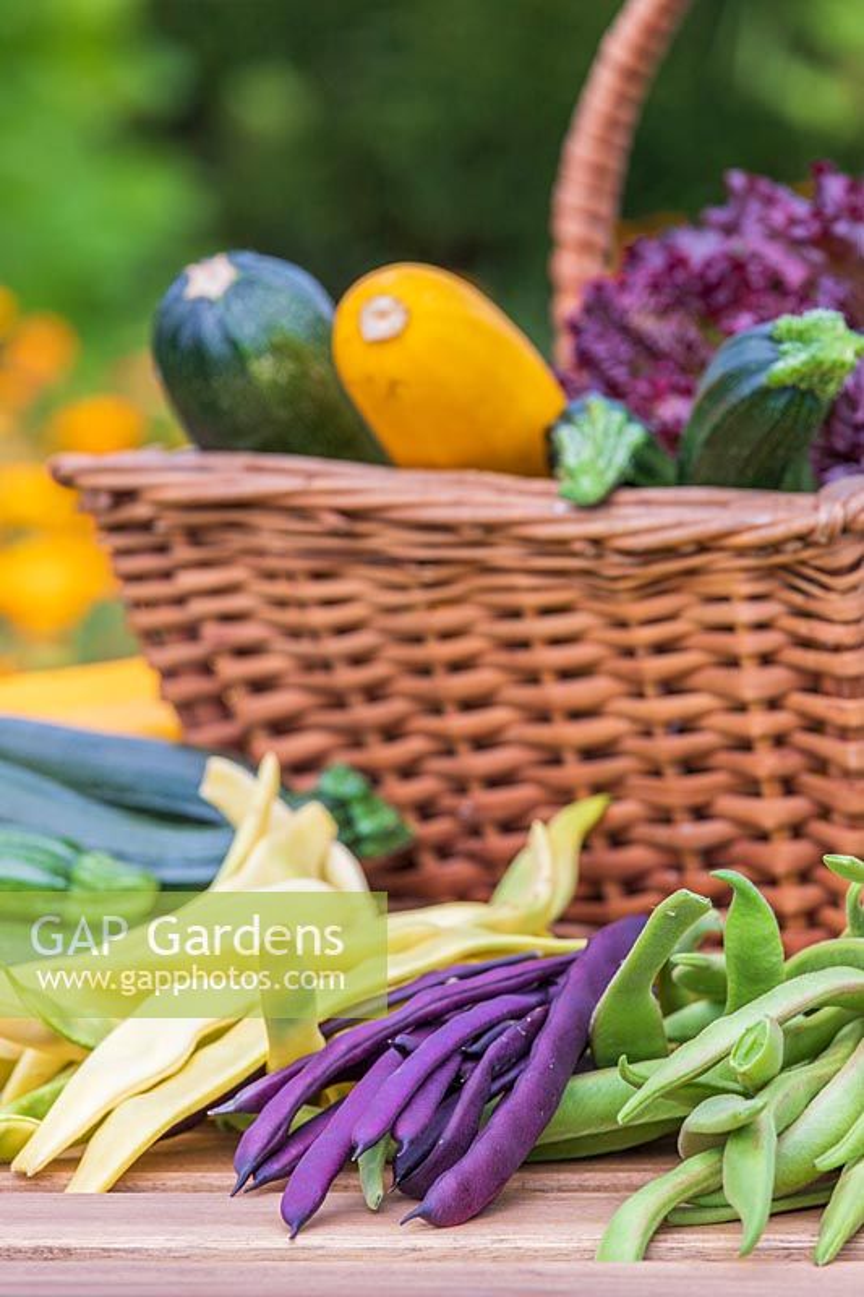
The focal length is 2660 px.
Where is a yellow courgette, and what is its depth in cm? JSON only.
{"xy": [444, 373], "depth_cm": 93.0}
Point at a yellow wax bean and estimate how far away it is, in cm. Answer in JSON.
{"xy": [114, 1080], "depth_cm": 77.5}
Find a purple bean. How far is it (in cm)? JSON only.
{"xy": [373, 1043], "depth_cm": 75.5}
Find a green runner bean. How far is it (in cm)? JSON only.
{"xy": [636, 986], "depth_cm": 73.6}
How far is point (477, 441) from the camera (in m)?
0.95
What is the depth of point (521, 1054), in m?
0.75
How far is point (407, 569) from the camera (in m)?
0.93
